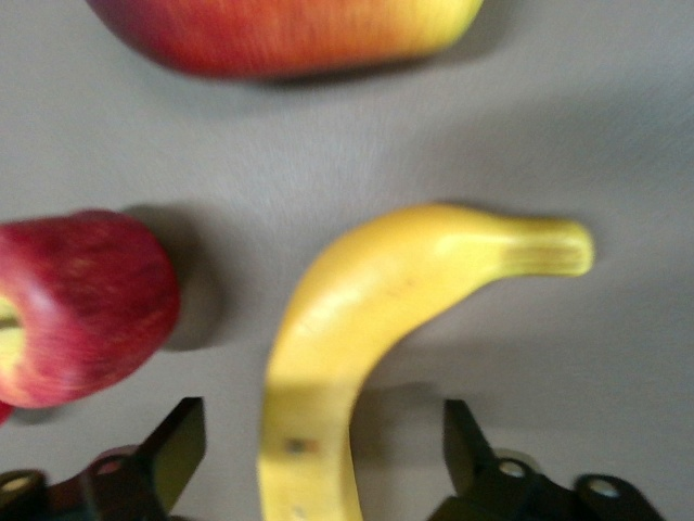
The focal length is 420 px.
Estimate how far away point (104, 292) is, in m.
0.136
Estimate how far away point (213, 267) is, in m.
0.180
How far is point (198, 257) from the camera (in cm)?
18.0
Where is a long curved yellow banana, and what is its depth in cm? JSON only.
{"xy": [401, 268], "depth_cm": 12.3}
